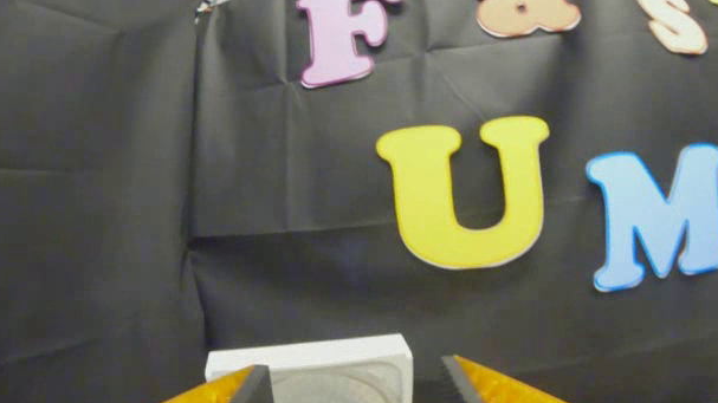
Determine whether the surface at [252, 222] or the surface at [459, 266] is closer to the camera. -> surface at [459, 266]
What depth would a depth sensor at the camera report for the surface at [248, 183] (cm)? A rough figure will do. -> 92
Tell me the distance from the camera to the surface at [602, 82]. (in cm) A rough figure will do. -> 66
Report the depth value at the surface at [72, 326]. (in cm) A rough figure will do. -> 57
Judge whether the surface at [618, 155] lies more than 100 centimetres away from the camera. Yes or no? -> no
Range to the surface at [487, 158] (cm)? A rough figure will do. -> 75
